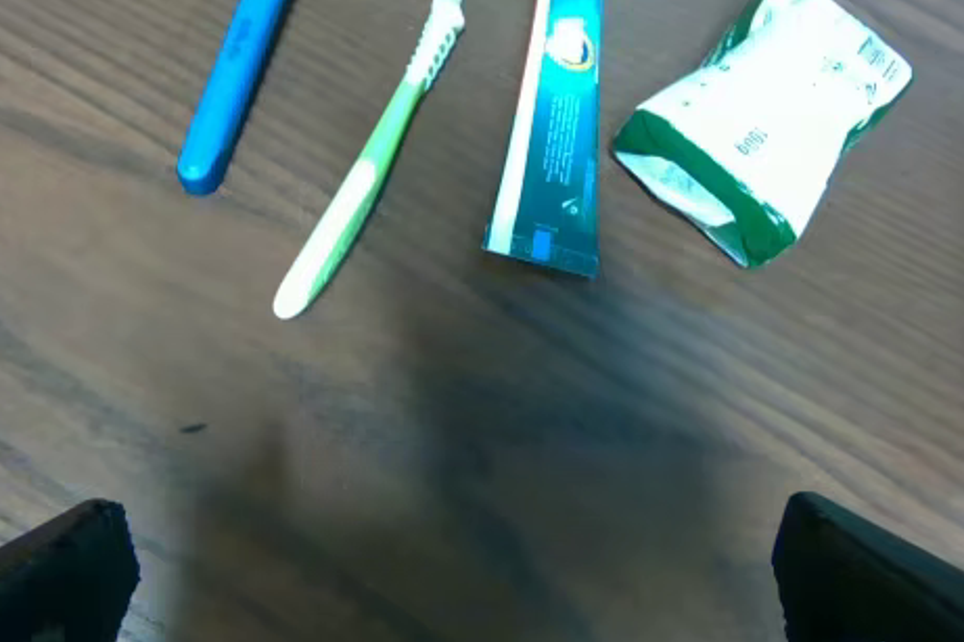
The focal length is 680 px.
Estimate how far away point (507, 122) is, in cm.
21.3
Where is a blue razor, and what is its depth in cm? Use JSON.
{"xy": [239, 72], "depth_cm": 19.4}
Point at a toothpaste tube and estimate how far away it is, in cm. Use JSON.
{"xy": [542, 226], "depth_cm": 19.1}
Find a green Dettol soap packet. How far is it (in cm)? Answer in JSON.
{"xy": [732, 143], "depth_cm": 18.3}
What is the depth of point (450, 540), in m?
0.16
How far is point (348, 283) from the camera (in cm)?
18.6
